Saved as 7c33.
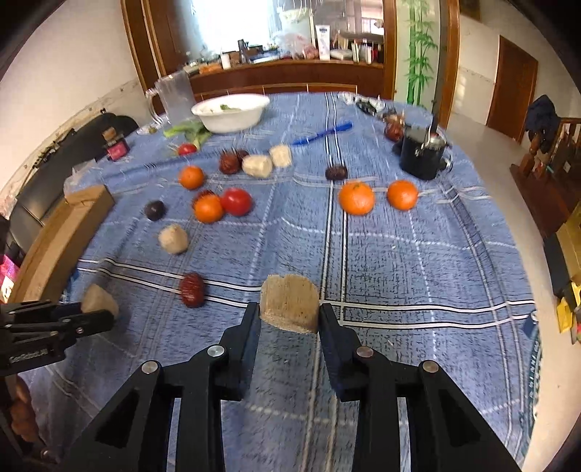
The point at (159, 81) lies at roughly 338 mm from the camera.
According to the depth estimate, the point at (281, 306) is 103 mm from the camera.
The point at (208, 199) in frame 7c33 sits 219 mm from the camera.
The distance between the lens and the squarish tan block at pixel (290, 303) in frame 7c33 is 104 mm.
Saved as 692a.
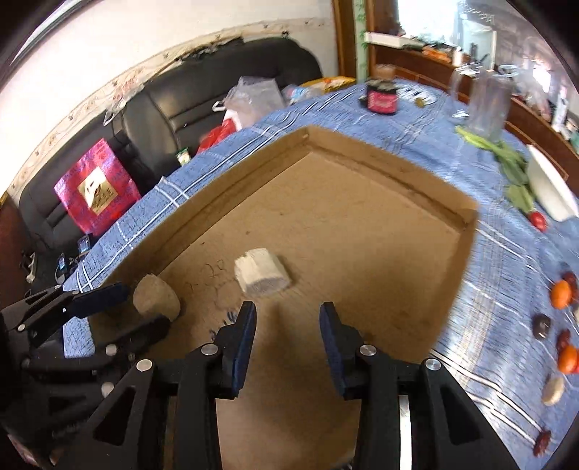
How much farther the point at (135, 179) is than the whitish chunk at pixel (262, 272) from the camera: 642 mm.
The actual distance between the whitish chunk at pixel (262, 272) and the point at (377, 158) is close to 157 mm.
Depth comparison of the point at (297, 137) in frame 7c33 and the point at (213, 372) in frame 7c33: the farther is the point at (297, 137) in frame 7c33.
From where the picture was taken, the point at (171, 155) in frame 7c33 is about 353 mm away.
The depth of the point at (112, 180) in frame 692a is 641 mm.
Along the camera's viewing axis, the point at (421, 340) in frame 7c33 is 131 mm out.
